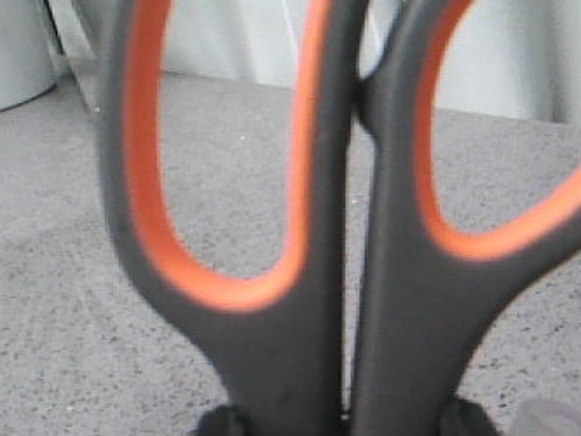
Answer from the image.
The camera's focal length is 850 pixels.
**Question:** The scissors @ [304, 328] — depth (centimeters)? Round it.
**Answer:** 11

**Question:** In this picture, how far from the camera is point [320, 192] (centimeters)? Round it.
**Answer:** 11

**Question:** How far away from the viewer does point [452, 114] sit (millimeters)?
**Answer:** 604

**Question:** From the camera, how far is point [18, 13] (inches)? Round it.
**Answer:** 36

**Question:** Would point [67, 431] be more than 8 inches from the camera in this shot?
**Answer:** Yes

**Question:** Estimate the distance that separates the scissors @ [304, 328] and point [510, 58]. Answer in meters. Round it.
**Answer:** 0.48

